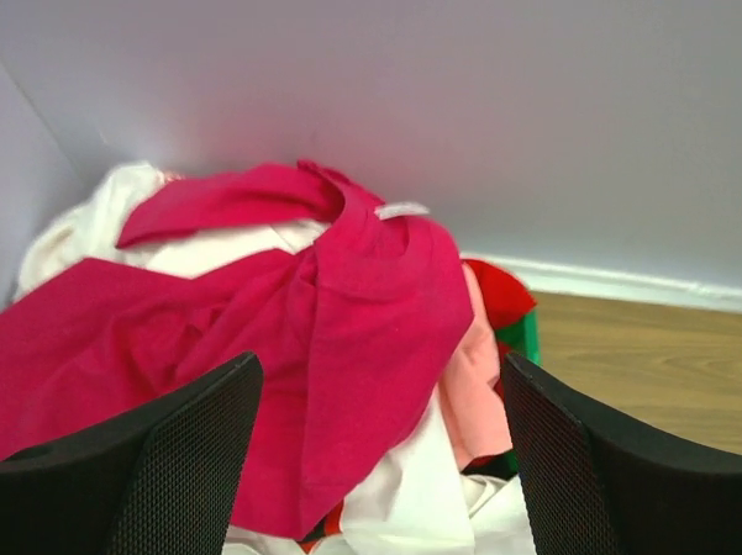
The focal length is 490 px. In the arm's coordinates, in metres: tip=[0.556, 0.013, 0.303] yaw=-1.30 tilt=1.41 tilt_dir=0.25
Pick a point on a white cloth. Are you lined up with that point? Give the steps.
White cloth: at (424, 526)
Going straight down, the gripper lands at: (355, 467)
Gap right in the image ≈ 0.047 m
Gap up in the image ≈ -0.026 m
Image right, in the arm's axes = (cos(yaw), sin(yaw)) = (cos(-1.30), sin(-1.30)) = (0.267, -0.964)
Image up, in the arm's axes = (-sin(yaw), cos(yaw)) = (0.964, 0.267)
Move = gap right × image right + gap up × image up = 0.047 × (0.267, -0.964) + (-0.026) × (0.964, 0.267) = (-0.013, -0.052) m
Goal = tip + move = (0.556, 0.013) + (-0.013, -0.052) = (0.543, -0.039) m
Distance to move = √((-0.013)² + (-0.052)²) = 0.054 m
Lined up (within 0.02 m)? 0.054 ≥ 0.02, so no
